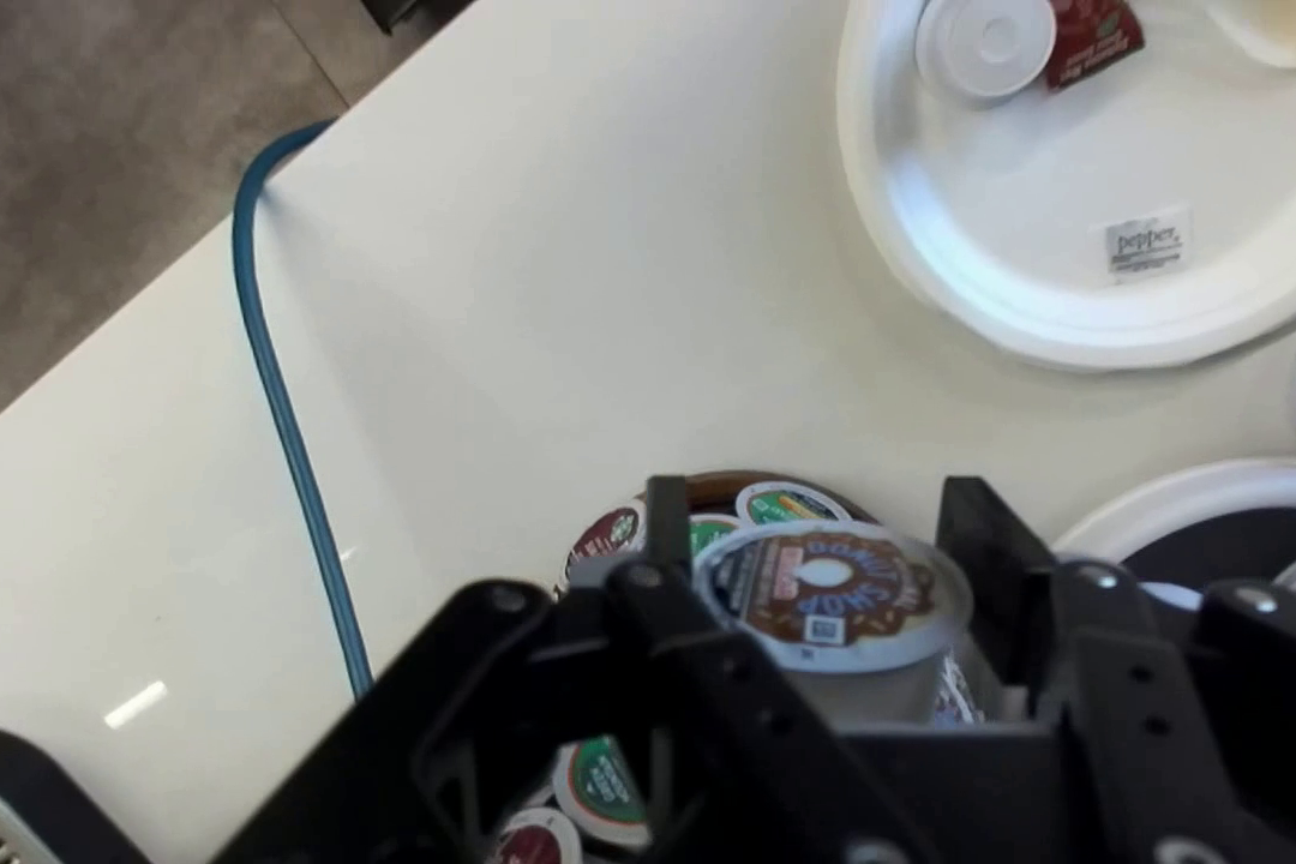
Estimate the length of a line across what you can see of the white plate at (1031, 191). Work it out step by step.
Actual span ≈ 12.3 cm
Opposite edges: (1124, 58), (1124, 368)
Apparent span = 368 − 58 = 310 px
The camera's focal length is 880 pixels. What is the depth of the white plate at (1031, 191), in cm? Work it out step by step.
Depth = focal length × actual span ÷ apparent span = 880 × 12.3 ÷ 310 = 34.9 cm
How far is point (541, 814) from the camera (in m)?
0.209
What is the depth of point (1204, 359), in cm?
37.6
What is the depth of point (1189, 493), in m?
0.367
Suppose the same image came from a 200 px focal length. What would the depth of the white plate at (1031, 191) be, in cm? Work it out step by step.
Depth = focal length × actual span ÷ apparent span = 200 × 12.3 ÷ 310 = 7.9 cm
